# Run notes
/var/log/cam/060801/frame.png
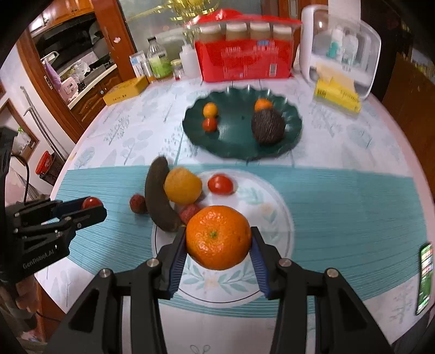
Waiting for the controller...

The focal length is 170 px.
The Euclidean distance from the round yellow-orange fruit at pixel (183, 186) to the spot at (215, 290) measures one hundred forty-three millimetres.
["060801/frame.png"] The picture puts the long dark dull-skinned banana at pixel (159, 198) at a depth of two hundred twenty-nine millimetres.
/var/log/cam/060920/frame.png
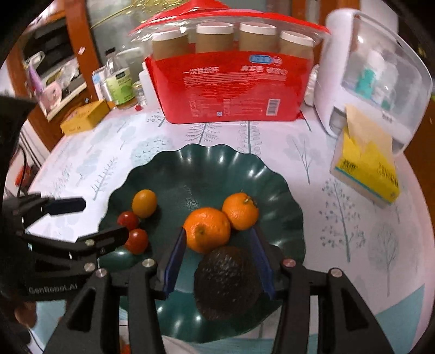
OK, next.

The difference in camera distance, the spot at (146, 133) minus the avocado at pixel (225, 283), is two hundred three millimetres.
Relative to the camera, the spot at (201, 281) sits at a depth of one hundred fifteen millimetres.
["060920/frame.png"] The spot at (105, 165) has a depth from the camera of two hundred sixty-five millimetres.
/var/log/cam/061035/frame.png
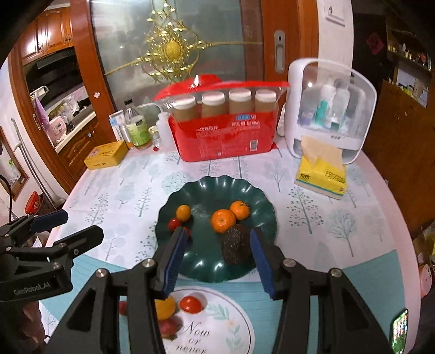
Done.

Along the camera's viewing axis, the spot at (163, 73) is four hundred sixty-nine millimetres out.
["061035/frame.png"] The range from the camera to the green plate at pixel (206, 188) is three hundred ninety-two millimetres.
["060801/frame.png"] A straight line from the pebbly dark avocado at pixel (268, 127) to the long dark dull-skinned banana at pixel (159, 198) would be one hundred ninety-nine millimetres long.
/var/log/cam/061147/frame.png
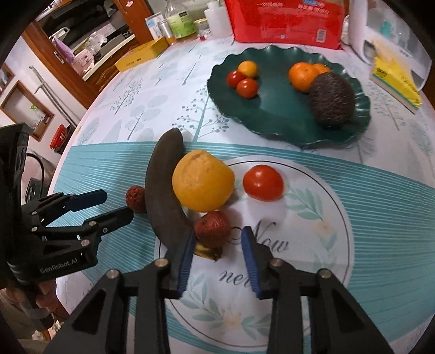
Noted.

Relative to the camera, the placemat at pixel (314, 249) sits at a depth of one hundred twenty-six millimetres.
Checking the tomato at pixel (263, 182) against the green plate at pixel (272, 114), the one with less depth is the tomato.
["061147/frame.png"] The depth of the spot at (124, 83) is three hundred fifty-nine millimetres.
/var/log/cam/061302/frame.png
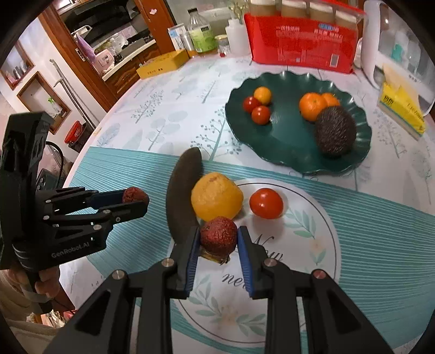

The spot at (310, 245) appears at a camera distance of one hundred fifty-four millimetres.
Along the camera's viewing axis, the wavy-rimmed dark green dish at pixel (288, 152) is two hundred one millimetres out.
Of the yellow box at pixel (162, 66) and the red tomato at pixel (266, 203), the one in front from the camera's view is the red tomato.
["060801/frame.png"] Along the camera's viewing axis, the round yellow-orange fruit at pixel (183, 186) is two hundred thirteen millimetres out.
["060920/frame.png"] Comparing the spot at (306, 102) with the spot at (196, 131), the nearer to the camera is the spot at (196, 131).
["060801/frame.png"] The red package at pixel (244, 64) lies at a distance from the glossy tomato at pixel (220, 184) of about three hundred eighty-six millimetres.
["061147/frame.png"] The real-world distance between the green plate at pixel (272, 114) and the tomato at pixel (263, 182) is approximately one hundred three millimetres.
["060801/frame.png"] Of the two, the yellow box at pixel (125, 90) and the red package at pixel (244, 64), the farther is the yellow box.
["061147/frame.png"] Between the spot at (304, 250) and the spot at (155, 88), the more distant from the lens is the spot at (155, 88).
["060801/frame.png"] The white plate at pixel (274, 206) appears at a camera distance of two hundred twenty-nine millimetres.
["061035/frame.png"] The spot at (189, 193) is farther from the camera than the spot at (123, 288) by three hundred twenty-three millimetres.
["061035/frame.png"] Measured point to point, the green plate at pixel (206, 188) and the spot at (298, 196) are two hundred twenty-three millimetres apart.
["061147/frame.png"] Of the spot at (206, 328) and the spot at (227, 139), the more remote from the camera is the spot at (227, 139).
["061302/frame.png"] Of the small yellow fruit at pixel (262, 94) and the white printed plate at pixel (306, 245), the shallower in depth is the white printed plate.
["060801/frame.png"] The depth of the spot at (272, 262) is seventy-nine millimetres.
